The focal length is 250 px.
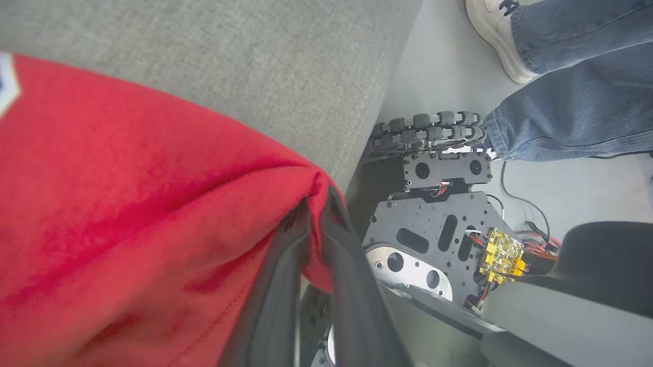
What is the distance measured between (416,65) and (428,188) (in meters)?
0.404

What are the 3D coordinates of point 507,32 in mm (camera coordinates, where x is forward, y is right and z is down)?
(788, 596, -471)

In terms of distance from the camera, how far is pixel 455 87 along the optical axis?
70.7 cm

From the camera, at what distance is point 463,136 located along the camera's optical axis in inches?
15.23

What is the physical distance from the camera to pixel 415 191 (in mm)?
408

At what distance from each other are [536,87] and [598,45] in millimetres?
281

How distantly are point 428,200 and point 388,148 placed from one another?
10.9 cm

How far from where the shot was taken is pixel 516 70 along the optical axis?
0.826m

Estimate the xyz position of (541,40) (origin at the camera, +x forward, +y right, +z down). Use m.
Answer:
(0.736, 0.667, -0.422)

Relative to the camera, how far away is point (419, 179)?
15.50 inches

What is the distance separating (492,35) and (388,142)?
70.7cm

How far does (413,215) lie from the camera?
0.391 meters

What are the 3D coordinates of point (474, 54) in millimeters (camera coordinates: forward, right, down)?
(747, 455, -373)

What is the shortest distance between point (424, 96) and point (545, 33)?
467mm

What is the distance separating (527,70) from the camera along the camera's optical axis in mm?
814

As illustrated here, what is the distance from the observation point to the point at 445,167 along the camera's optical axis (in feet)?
1.351

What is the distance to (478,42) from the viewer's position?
75.6cm

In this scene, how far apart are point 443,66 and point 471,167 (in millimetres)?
396
